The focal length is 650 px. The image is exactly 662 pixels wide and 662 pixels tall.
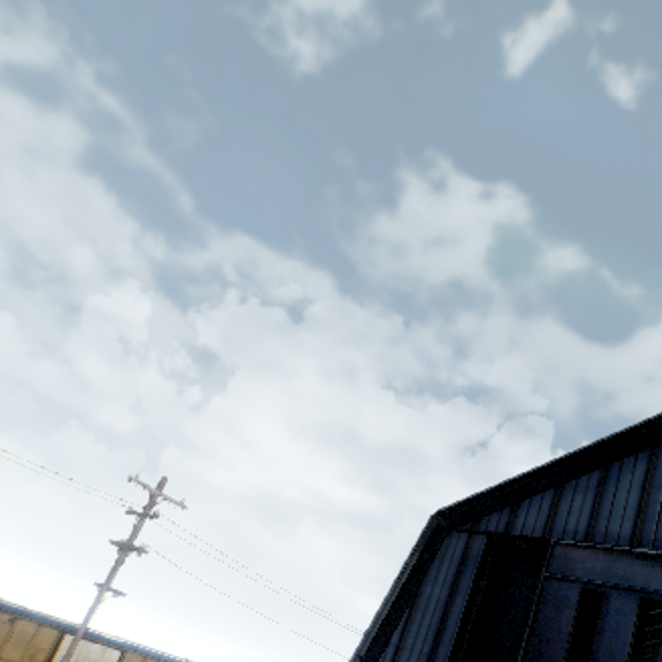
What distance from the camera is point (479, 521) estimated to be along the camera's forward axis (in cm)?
1904

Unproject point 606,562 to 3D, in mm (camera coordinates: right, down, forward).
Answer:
(7054, 5950, 15203)

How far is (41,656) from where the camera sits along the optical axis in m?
25.1

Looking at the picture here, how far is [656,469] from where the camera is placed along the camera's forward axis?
16.1 meters

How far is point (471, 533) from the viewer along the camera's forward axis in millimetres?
18945

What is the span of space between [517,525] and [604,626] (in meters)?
4.16

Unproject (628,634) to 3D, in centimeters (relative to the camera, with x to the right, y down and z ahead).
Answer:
(700, 717, 1368)

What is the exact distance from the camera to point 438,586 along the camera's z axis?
18513mm

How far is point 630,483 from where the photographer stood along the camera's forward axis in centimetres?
1634

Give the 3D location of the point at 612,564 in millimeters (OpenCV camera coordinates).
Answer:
(7154, 5955, 15066)

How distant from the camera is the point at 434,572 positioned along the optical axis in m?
19.0

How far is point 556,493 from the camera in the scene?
58.3 ft

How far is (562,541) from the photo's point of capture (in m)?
16.4

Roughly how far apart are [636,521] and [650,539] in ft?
2.14
